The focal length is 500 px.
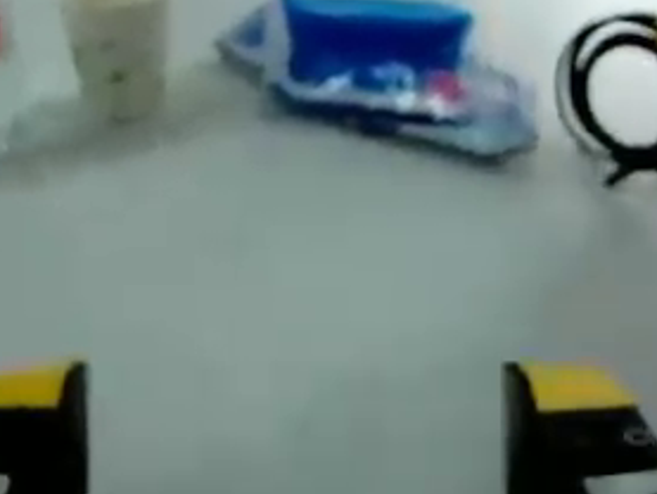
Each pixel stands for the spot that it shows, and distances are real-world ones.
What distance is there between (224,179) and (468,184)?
0.448 feet

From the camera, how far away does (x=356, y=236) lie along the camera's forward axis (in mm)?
245

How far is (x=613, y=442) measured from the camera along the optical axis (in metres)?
0.076

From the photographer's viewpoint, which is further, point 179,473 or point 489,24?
point 489,24

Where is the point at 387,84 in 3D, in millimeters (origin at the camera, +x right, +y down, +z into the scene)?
(37, -98, 294)

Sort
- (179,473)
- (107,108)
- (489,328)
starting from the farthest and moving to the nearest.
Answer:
1. (107,108)
2. (489,328)
3. (179,473)

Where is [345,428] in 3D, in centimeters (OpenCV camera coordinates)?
(0.7, 7.0, 18.7)

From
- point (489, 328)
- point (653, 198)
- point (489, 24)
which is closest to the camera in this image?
point (489, 328)

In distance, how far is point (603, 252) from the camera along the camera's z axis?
26.5 centimetres

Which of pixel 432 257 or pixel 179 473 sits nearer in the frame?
pixel 179 473

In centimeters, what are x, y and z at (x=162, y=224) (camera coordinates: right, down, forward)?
(-7.8, -0.9, 22.9)

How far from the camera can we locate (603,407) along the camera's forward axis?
8.6 centimetres

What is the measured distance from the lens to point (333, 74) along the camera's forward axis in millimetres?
290

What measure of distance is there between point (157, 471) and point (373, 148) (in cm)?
20.4

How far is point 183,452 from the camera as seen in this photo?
0.169 meters

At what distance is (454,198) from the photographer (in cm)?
27.2

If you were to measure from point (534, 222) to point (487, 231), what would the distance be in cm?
3.5

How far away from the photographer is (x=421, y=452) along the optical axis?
185 millimetres

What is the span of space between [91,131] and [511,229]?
9.43 inches

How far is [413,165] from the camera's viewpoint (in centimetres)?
28.2

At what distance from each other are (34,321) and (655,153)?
37.8 centimetres

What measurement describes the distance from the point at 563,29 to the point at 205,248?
44.0 cm

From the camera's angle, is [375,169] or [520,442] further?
[375,169]
